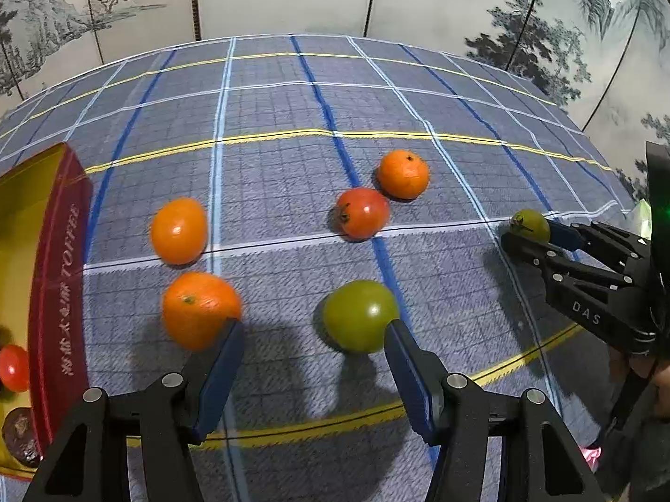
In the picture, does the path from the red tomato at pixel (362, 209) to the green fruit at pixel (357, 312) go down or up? Down.
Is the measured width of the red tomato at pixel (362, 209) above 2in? No.
